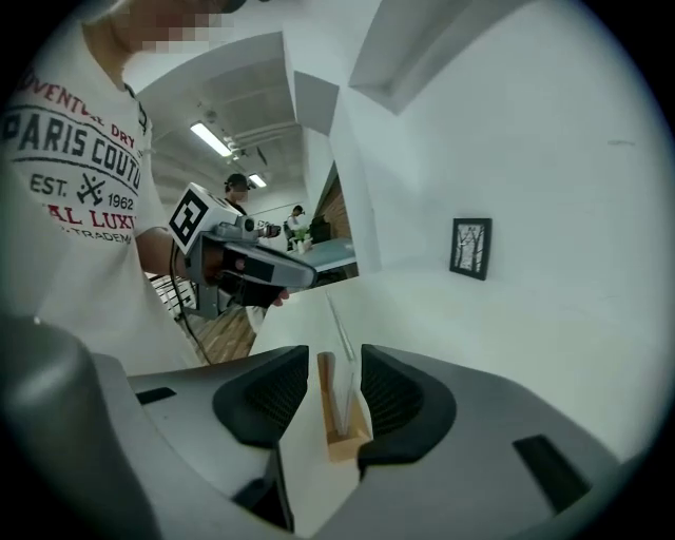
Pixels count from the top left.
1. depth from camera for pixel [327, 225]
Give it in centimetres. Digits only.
254
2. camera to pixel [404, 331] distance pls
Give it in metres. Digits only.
0.26
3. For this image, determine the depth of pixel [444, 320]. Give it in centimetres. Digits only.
25
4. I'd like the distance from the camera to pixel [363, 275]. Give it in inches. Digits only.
22
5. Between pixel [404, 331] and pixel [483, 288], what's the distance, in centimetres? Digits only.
23
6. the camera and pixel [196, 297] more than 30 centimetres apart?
no
